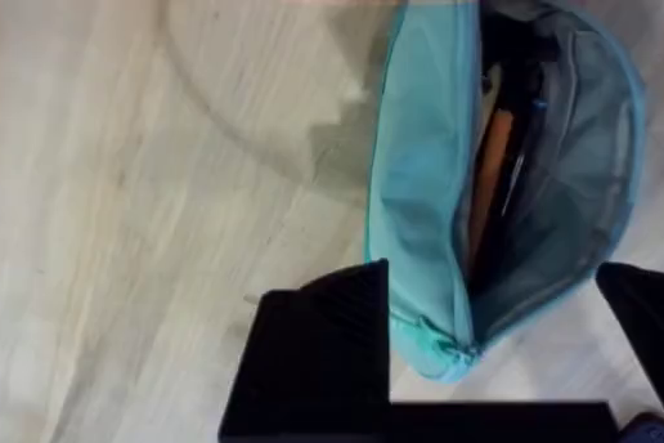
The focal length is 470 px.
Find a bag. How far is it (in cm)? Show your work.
Location: (451, 322)
Edges: (370, 173), (629, 208)
Apparent size = √((629 - 370)² + (208 - 173)²) = 261 px
True size ≈ 12.4 cm
Depth = focal length · true size / apparent size = 470 · 12.4 / 261 = 22.3 cm
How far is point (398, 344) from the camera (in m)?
0.300
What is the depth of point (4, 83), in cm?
26.8
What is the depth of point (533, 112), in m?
0.239
